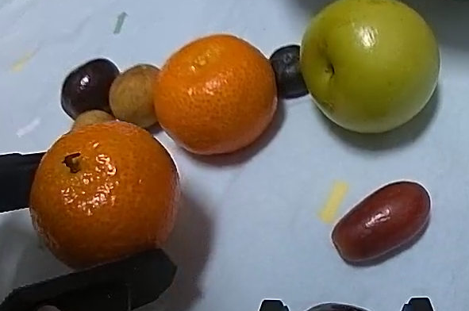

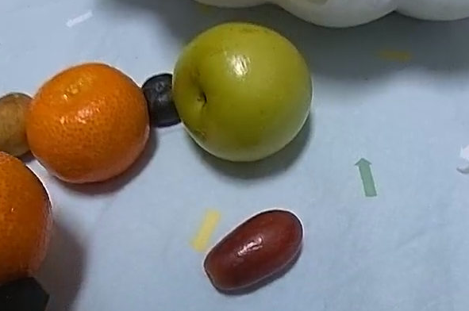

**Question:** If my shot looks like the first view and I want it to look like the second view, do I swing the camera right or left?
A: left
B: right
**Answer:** B

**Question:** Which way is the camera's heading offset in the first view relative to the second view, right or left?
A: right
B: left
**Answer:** B

